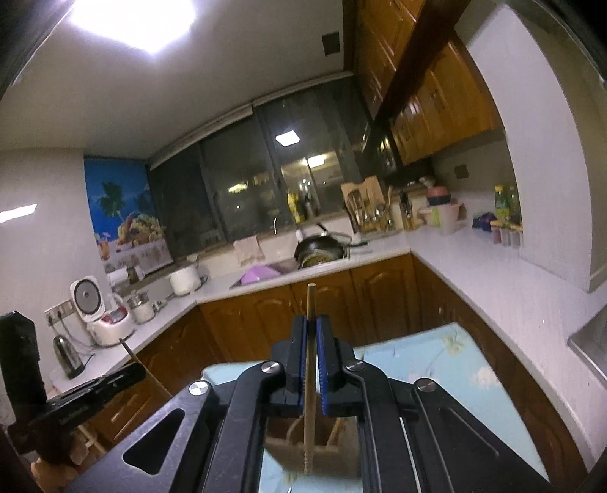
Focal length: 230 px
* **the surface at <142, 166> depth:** 1.91 m.
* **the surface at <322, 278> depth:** 1.30 m.
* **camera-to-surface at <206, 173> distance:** 1.98 m.
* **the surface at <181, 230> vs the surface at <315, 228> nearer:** The surface at <315, 228>.
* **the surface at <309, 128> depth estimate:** 1.77 m.
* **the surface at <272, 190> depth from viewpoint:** 1.94 m.
